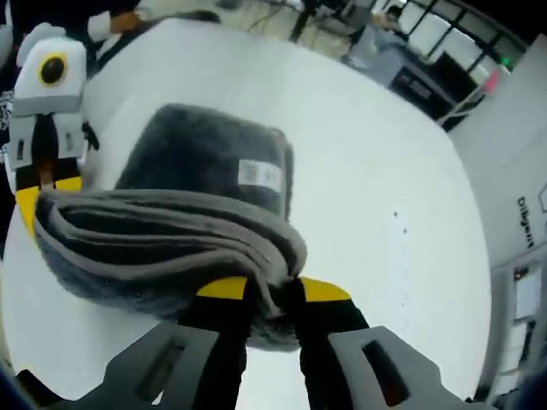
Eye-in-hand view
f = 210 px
1. Would the grey fluffy towel at (179, 227) get closer to the centre if the camera's view shifted left?
(1) yes
(2) no
1
2. Should a person facing the camera turn right to look at the grey fluffy towel at (179, 227)?
(1) yes
(2) no
1
